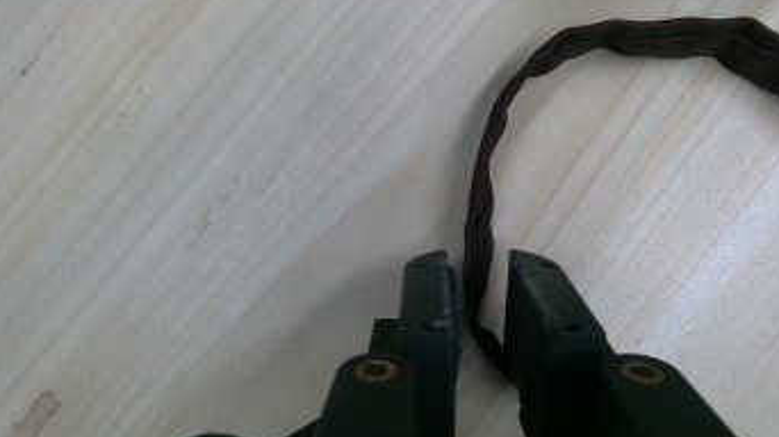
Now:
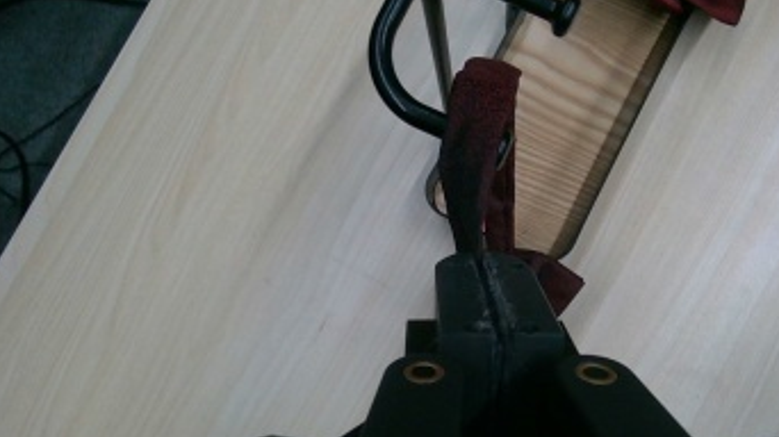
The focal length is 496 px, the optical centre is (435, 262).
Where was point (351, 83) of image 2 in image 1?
out of view
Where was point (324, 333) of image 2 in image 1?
[27, 88]
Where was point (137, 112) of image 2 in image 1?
out of view
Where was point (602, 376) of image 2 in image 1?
on the gripper
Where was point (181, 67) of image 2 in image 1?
out of view
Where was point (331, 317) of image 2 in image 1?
[54, 46]
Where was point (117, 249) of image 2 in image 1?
out of view
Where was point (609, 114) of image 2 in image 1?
out of view
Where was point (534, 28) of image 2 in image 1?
out of view
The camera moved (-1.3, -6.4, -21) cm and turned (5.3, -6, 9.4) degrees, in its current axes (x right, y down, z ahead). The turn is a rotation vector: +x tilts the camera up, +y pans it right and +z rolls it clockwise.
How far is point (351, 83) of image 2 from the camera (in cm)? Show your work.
Match in image 1: out of view, so can't triangulate
Depth: about 35.3 cm
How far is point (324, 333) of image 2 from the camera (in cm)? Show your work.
Match in image 1: (27, 88)
Lens distortion: small
With the camera's turn undone = (27, 88) rotated by (-5.3, 6, -9.4) degrees = (98, 207)
Parallax in x = 98 - 324 = -226 px
Pixels from centre = 98 - 435 = -337 px
Depth = (focal length * move right - pixels from centre * move ahead) / parallax = (496 * (-1.3) - (-337) * (-21)) / (-226) = (-644.8 - 7077) / (-226) = -7721.8 / (-226) = 34.2 cm
